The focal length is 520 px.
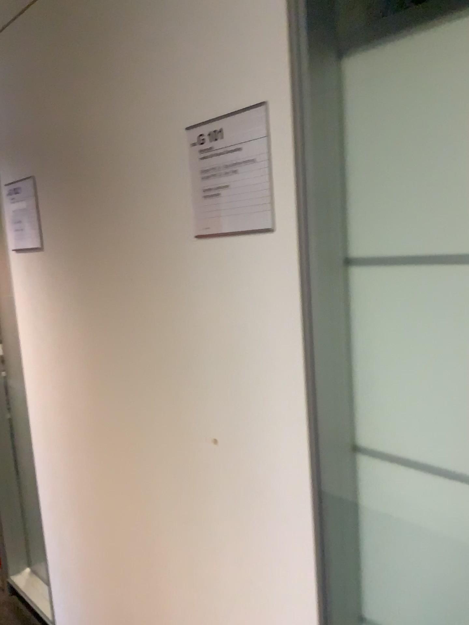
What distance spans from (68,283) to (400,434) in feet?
3.29

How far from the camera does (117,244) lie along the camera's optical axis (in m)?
1.28

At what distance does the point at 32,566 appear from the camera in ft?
7.50

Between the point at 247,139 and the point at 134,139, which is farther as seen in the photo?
the point at 134,139

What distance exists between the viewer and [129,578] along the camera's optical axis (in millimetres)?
1474

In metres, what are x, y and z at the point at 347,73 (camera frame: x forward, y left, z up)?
(0.90, -0.19, 0.40)

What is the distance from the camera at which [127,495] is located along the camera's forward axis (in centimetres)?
142

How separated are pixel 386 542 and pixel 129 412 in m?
0.69

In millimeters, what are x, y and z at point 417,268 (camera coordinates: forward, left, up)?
(847, -298, 60)

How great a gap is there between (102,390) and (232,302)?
60 centimetres

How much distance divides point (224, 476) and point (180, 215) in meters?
0.56

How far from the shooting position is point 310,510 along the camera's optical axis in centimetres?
94

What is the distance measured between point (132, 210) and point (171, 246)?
166 mm

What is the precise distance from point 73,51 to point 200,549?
1.25 m

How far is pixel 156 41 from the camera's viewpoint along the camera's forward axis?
1.07 meters

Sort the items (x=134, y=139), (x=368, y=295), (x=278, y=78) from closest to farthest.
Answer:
(x=278, y=78)
(x=368, y=295)
(x=134, y=139)

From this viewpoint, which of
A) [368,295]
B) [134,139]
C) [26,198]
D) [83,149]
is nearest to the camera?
[368,295]

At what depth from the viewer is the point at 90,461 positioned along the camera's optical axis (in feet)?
5.08

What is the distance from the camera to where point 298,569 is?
98cm

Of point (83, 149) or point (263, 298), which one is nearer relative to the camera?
point (263, 298)

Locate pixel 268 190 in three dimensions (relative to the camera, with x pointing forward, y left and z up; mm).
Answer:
(904, -61, 199)

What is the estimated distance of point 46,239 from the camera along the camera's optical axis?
1560mm

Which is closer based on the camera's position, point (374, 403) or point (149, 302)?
point (374, 403)
